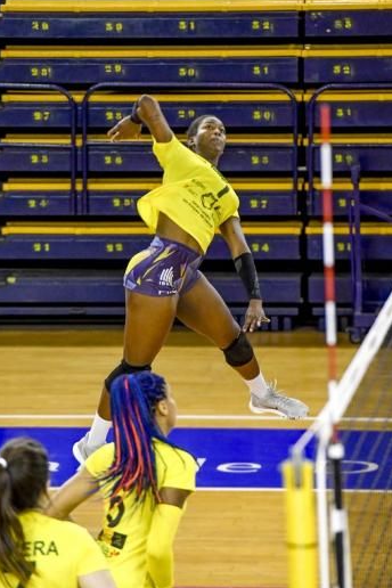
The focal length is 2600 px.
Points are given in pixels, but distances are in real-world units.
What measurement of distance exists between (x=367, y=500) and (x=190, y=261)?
234 cm

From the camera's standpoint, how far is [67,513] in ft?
29.0

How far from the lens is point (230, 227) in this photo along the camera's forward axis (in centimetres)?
1702

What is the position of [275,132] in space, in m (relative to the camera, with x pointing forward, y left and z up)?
(27.60, -0.84, 1.71)

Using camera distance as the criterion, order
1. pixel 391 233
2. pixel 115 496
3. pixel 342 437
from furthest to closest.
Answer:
pixel 391 233, pixel 342 437, pixel 115 496

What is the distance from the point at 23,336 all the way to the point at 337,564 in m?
19.8

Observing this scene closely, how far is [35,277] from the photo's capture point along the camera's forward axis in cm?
2665

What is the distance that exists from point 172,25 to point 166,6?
0.35m

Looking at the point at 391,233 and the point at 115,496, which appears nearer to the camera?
the point at 115,496

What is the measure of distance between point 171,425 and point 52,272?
18191mm

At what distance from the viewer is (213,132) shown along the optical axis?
16695 mm

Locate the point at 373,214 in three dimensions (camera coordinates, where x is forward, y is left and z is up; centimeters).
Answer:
(2622, -179, 80)

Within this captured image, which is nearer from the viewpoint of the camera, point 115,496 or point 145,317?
point 115,496

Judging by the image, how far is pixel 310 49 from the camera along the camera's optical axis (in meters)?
27.1

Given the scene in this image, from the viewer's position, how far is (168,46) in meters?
27.8

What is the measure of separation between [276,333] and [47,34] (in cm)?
421

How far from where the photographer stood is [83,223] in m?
26.9

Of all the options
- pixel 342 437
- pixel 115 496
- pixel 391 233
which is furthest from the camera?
pixel 391 233

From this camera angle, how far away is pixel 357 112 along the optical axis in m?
26.8

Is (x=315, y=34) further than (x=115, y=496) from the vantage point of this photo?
Yes

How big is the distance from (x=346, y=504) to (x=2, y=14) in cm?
1554

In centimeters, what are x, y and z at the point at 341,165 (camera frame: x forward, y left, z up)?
(2646, -148, 131)

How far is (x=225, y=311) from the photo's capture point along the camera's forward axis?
54.7ft
